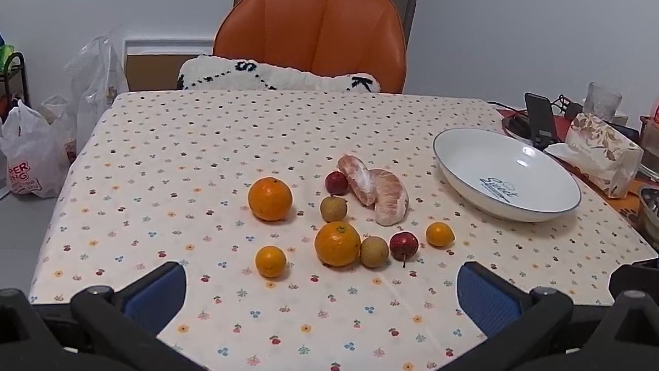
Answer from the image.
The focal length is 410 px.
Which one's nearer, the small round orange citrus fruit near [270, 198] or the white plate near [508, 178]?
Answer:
Looks like the small round orange citrus fruit.
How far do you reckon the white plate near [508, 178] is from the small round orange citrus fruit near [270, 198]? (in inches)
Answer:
The distance is about 13.2 in.
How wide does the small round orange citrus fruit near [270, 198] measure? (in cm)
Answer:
My estimate is 4.1 cm.
